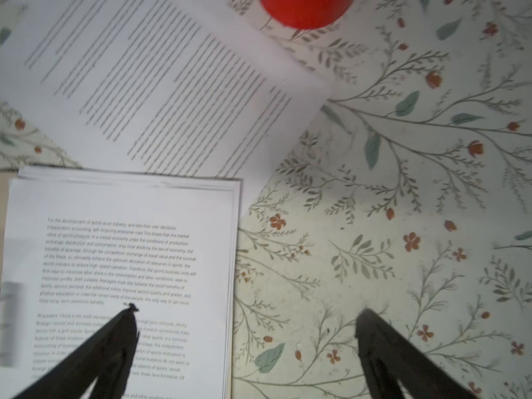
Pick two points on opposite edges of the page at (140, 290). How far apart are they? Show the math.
Real span ≈ 22.2 cm
Edge pixels: (1, 284), (232, 295)
Apparent span = sqrt((232 - 1)^2 + (295 - 284)^2) = 231 px
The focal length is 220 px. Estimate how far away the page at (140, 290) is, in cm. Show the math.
Depth = focal length * real span / apparent span = 220 * 22.2 / 231 = 21.1 cm
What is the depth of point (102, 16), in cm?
23.0
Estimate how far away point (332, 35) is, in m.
0.224
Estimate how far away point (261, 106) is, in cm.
22.1
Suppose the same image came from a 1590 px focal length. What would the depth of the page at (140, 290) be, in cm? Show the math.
Depth = focal length * real span / apparent span = 1590 * 22.2 / 231 = 152.8 cm
